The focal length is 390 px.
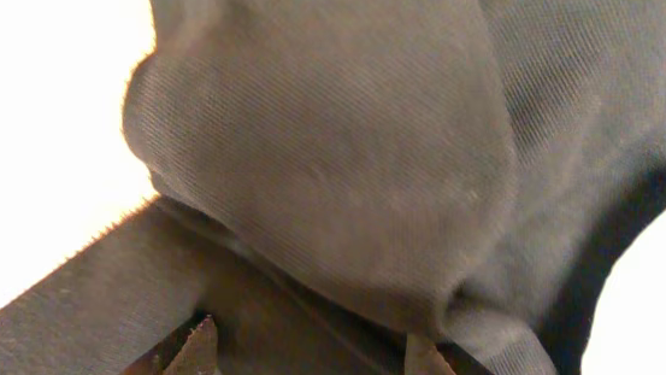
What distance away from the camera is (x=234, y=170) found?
0.284ft

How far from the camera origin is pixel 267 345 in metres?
0.103

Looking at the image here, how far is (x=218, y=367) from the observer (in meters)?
0.103

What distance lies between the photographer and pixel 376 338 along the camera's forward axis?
10.3 centimetres

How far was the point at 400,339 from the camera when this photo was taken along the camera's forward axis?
0.102 meters

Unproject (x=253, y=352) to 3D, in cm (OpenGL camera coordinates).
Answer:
(-2.1, -4.4, -10.3)

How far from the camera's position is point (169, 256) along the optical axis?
10.5cm

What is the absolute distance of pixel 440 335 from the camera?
0.308 feet

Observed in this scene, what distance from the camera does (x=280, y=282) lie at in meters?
0.105

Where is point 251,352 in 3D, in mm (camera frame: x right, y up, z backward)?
(-22, -44, -102)

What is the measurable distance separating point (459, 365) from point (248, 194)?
0.054 m

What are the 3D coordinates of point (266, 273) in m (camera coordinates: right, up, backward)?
(-0.018, -0.023, -0.105)

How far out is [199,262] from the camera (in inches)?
4.13
